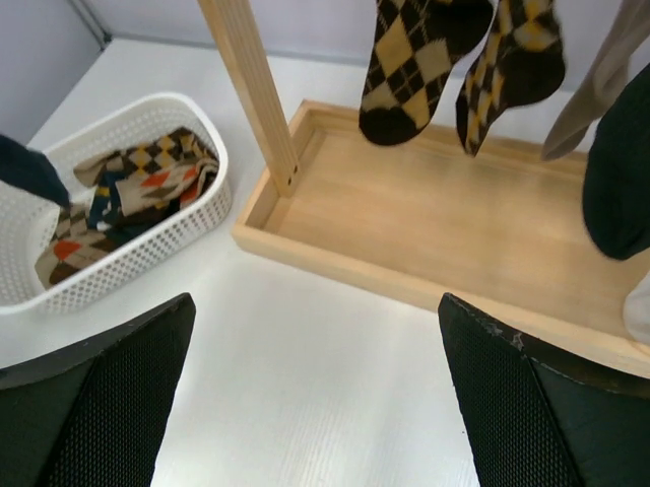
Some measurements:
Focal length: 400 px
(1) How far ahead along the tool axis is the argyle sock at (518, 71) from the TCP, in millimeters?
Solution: 212
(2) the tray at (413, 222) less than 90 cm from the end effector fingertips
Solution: Yes.
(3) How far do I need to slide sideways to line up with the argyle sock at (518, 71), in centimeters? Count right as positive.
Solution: 15.1
